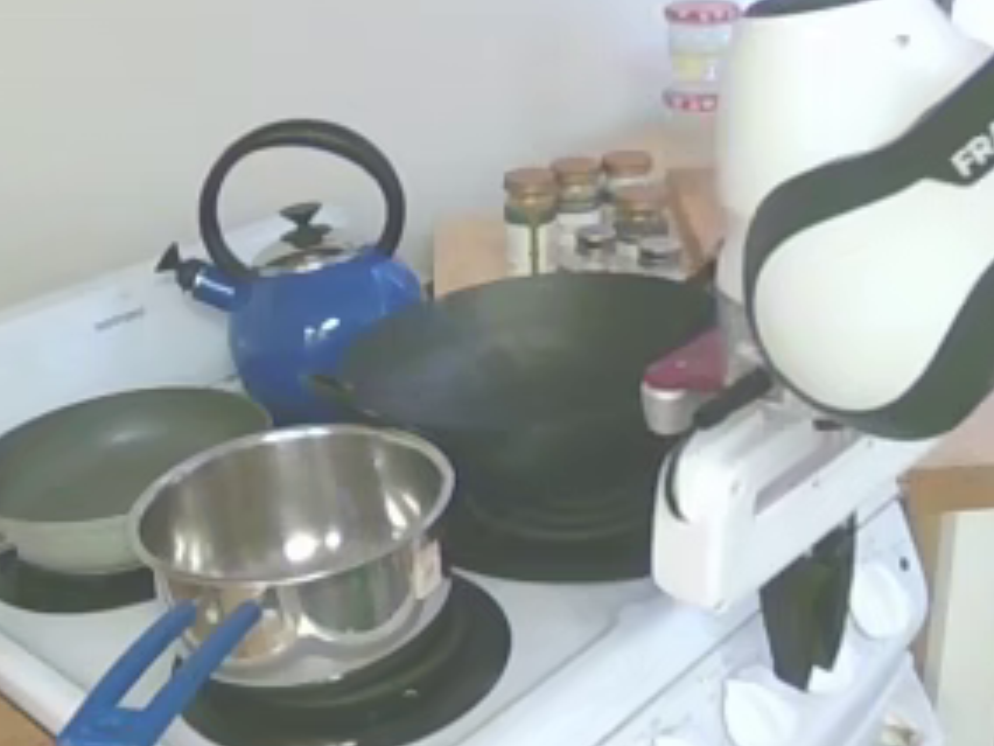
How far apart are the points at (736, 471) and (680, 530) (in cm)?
3.7
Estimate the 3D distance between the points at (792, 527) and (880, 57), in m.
0.22
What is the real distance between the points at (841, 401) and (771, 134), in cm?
13.3
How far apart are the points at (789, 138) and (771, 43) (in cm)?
3.8
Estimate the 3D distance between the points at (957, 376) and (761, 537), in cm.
18.4
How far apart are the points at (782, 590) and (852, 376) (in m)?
0.25
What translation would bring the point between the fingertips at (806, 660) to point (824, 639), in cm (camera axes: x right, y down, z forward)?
0.6, -1.3, -1.0
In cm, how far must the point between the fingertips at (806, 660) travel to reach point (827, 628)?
2.5
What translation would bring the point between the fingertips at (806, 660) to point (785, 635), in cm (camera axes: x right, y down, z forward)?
-1.5, -1.6, -1.6
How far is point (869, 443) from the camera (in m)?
0.65
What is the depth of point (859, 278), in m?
0.45
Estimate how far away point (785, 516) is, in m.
0.62
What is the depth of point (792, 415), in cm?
60.3
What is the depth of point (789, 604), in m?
0.68
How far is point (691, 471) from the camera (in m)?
0.58
